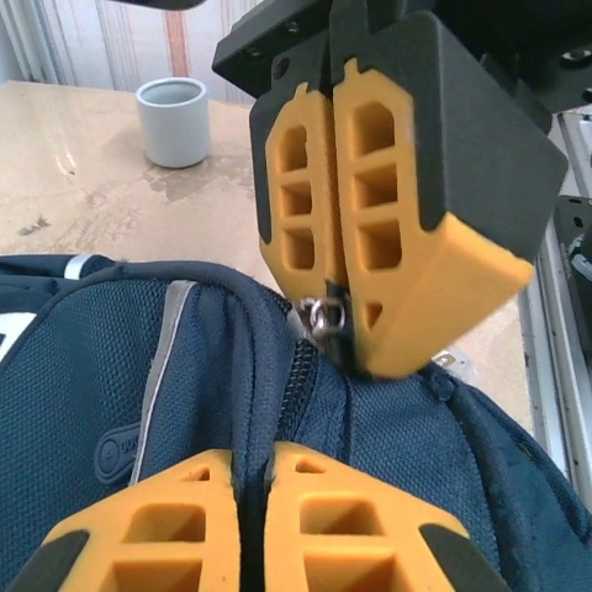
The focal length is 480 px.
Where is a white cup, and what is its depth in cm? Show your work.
Location: (179, 142)
Endpoints: (168, 78), (183, 167)
Apparent span = √((183 - 168)² + (167 - 78)²) = 90 px
Physical span ≈ 10.0 cm
Depth = focal length · physical span / apparent span = 480 · 10.0 / 90 = 53.3 cm
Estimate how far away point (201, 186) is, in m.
0.505
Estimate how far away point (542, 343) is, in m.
0.355
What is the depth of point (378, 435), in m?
0.107
